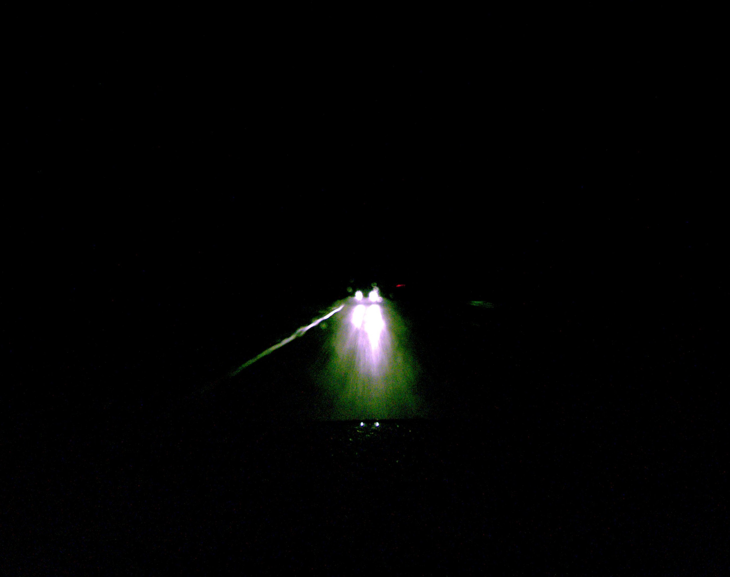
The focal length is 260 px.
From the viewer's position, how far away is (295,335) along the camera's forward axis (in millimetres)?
9009

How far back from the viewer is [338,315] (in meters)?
16.0

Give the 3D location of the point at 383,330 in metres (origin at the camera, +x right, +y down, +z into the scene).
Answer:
(0.66, 1.55, 10.14)

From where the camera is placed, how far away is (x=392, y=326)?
36.0ft

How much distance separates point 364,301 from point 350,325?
734 inches

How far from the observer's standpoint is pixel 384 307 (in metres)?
22.2

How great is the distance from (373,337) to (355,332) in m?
1.30

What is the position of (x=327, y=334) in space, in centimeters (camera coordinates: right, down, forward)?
(-151, 163, 983)

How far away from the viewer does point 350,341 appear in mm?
8367

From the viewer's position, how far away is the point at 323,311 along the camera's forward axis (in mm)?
17216

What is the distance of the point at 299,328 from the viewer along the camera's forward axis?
34.4 ft

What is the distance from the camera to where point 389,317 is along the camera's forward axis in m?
14.2

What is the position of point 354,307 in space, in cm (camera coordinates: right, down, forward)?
(-107, 141, 2289)

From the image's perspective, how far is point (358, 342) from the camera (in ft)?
26.3
